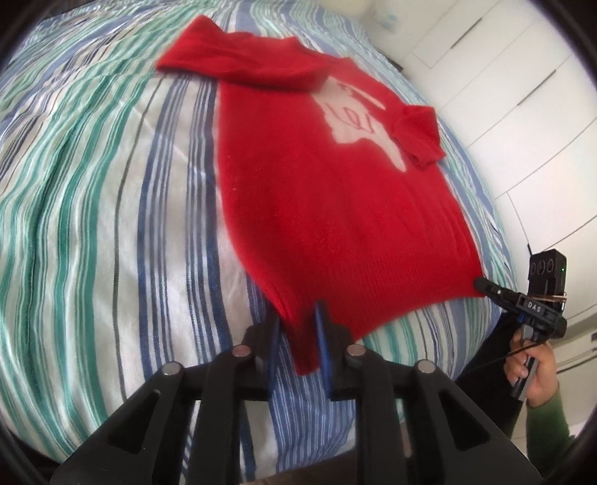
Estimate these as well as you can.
Q1. Tell me the distance from the viewpoint to the spot at <419, 177>. (in inches) No need to be exact. Leave out the unit.
A1. 11

Q2. Tell me the distance from the viewpoint to the spot at <195, 289>. (in inches) No need to be exact. Leave out the unit.
A2. 4

Q3. Tell me the distance from the viewpoint to the spot at <306, 160>. (in inches) No need to be exact. Leave out the unit.
A3. 7

Q4. Tell me the distance from the viewpoint to the spot at <100, 191>. (in inches) No need to be exact. Leave out the unit.
A4. 4

Q5. Tell me the distance from the viewpoint to the spot at <227, 196>. (in inches) No need to be exact. Leave out the unit.
A5. 5

Q6. Tell me the distance from the viewpoint to the spot at <339, 223>. (in inches) No need to be exact. Leave out the unit.
A6. 6

Q7. How far away does the spot at <100, 262> sit from the point where this was shot in inches? No need to be exact. Leave out the unit.
A7. 3

Q8. Can you estimate how far the spot at <419, 177> is from the spot at <306, 160> in inches? No need to be exact. Leave out the unit.
A8. 7

